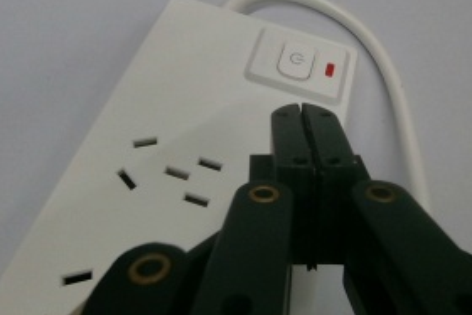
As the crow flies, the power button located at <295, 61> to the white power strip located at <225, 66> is 1.1 inches.
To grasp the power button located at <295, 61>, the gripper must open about 0.5 inches.
